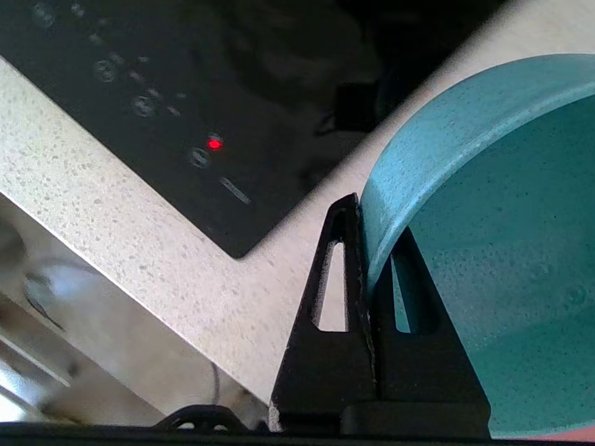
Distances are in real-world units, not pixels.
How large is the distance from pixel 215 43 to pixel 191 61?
19 millimetres

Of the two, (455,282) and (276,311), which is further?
(276,311)

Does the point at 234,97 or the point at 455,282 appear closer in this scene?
the point at 455,282

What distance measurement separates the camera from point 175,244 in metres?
0.309

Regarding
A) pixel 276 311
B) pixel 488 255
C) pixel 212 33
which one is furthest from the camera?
pixel 276 311

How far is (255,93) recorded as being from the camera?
254 mm

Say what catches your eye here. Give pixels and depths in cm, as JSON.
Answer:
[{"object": "cooktop", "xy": [170, 93], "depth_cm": 26.1}, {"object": "teal-blue bowl", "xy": [542, 248], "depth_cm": 16.9}]

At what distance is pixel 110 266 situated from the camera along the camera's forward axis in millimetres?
328

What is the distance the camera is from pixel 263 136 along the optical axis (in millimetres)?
264

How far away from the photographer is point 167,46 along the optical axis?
250 mm

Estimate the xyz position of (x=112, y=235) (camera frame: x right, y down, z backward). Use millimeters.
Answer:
(-140, 9, -315)

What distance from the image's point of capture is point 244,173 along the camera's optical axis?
276 mm

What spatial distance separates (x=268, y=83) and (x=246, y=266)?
13.3 centimetres

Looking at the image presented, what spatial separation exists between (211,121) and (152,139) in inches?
1.73

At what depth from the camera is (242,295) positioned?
319 mm

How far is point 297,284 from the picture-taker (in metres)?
0.308

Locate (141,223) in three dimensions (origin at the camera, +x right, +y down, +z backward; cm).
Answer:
(-11.5, 0.0, -30.6)

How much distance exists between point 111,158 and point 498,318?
262 millimetres
